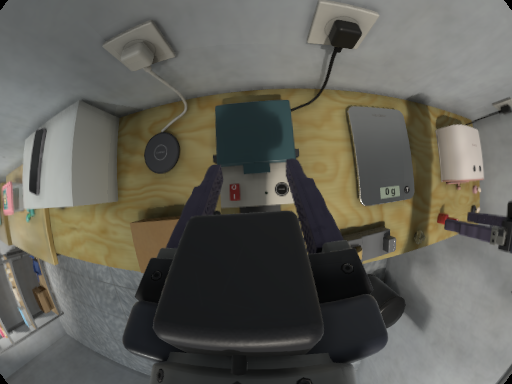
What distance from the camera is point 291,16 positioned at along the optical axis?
0.534ft

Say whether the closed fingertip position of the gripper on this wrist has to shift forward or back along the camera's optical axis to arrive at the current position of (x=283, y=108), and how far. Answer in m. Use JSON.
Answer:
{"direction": "forward", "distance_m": 0.104}

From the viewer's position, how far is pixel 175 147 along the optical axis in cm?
37.1

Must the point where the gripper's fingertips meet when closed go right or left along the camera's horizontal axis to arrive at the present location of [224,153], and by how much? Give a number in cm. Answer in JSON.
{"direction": "left", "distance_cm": 4.5}

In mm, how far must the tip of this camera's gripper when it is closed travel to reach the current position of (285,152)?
122

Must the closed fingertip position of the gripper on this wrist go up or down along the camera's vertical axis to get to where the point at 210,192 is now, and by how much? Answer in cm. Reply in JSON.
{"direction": "down", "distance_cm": 2.0}

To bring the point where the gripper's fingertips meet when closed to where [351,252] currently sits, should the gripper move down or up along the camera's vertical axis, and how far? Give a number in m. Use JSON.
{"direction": "down", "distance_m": 0.042}

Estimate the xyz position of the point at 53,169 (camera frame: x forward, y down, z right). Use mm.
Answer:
(243, -50, -449)

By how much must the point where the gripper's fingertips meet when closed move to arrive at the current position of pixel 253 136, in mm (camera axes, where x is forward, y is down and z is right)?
(107, -63, -2)

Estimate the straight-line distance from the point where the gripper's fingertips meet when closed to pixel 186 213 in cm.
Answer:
8.0

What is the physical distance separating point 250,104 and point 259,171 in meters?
0.107

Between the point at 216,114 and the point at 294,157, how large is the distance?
13.9cm

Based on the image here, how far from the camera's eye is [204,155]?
379 millimetres

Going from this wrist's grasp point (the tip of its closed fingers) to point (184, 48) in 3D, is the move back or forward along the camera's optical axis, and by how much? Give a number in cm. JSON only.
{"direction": "forward", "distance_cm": 4.2}

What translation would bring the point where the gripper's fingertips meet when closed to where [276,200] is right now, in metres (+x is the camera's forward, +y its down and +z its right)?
(0.121, 0.033, 0.033)

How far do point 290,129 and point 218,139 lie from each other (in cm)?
11.0

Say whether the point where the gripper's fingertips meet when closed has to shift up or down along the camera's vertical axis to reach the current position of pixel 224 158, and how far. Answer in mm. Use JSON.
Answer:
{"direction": "up", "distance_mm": 30}

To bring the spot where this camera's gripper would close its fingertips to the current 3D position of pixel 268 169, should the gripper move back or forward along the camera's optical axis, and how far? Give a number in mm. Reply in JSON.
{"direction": "forward", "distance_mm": 108}

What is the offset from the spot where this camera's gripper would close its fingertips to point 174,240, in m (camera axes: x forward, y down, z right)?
(-0.081, 0.044, -0.039)

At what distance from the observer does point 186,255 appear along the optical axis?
0.039 meters
